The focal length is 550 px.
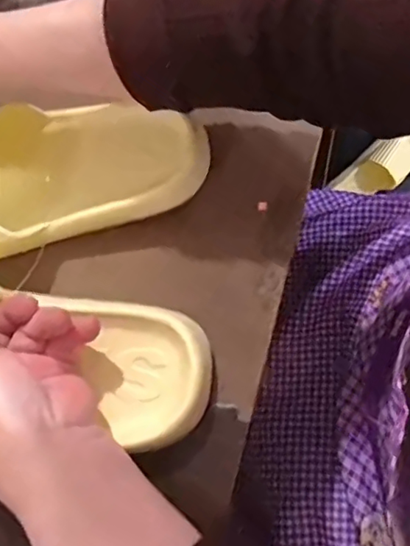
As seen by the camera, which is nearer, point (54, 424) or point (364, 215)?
point (54, 424)

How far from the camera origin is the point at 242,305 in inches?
14.45

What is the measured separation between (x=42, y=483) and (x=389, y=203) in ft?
1.34

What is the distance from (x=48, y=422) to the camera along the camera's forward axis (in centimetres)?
29.4

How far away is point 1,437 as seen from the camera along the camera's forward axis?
0.29m

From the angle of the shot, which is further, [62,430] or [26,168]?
[26,168]

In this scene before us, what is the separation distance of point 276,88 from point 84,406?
199 mm

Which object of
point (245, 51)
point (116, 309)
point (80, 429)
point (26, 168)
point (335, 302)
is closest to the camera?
point (245, 51)

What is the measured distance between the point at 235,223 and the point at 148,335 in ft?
0.30

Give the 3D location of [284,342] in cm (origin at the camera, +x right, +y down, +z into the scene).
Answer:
(8.2, 6.8, 57.5)

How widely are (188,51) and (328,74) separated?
0.252 feet

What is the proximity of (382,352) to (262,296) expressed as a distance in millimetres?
144

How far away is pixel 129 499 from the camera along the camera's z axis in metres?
0.30

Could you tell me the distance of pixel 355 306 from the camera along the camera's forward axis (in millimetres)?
543

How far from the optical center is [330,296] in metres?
0.56

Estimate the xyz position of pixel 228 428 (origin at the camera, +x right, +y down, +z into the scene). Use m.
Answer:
(0.016, 0.093, 0.362)

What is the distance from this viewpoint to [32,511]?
286 millimetres

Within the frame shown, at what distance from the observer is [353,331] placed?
1.759ft

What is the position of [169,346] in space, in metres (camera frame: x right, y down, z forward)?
(-0.020, 0.043, 0.358)

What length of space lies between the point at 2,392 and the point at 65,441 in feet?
0.12

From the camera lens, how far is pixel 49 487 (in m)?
0.28

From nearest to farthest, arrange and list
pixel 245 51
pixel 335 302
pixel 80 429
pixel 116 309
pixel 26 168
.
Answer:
1. pixel 245 51
2. pixel 80 429
3. pixel 116 309
4. pixel 26 168
5. pixel 335 302

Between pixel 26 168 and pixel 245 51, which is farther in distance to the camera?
pixel 26 168
